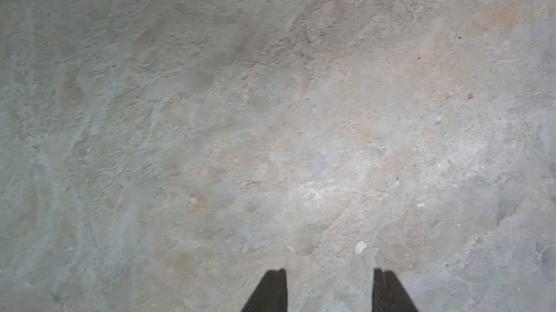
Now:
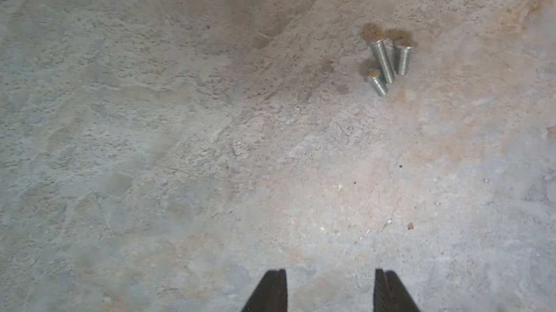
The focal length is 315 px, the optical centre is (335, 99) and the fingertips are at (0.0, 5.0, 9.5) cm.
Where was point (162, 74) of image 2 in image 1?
out of view
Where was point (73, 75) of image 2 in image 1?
out of view
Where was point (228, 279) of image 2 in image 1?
[306, 167]
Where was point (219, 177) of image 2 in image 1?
[295, 65]
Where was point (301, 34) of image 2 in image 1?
out of view
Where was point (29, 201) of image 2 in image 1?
[116, 109]
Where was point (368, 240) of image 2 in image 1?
[433, 113]
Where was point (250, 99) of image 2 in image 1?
out of view
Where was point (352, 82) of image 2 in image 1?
out of view
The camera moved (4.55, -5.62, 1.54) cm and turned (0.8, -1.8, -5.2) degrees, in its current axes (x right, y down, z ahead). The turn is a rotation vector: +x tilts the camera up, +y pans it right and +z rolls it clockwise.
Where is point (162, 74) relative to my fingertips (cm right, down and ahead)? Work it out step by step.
In image 1: out of view, so can't triangulate
Depth by eye ≈ 15.6 cm
Right of the camera = (x − centre x) × depth / focal length = (162 − 335) × 15.6 / 315 = -8.6 cm
Down from the camera = (y − centre y) × depth / focal length = (74 − 99) × 15.6 / 315 = -1.2 cm
Offset = (right, down, depth) − fingertips = (-8.6, -1.2, 15.6) − (0.0, 5.0, 9.5) = (-8.6, -6.2, 6.1) cm
Between the fingers? no
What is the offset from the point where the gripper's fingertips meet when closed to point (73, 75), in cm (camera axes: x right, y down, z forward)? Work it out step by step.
In image 1: out of view, so can't triangulate
Depth by eye ≈ 15.7 cm
Right of the camera = (x − centre x) × depth / focal length = (73 − 335) × 15.7 / 315 = -13.1 cm
Down from the camera = (y − centre y) × depth / focal length = (75 − 99) × 15.7 / 315 = -1.2 cm
Offset = (right, down, depth) − fingertips = (-13.1, -1.2, 15.7) − (0.0, 5.0, 9.5) = (-13.1, -6.2, 6.2) cm
Between the fingers? no
